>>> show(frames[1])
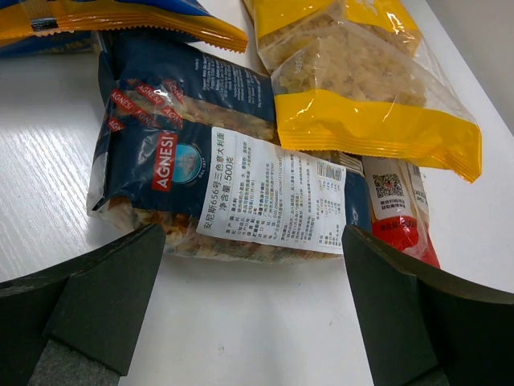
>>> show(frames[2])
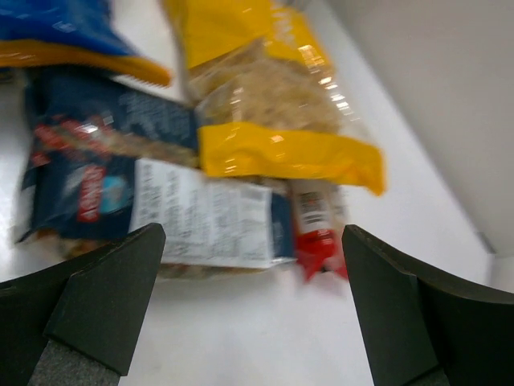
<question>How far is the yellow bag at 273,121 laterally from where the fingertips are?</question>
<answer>Right: 1.2 cm.</answer>
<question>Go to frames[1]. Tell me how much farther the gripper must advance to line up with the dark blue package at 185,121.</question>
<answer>Approx. 4.8 cm.</answer>
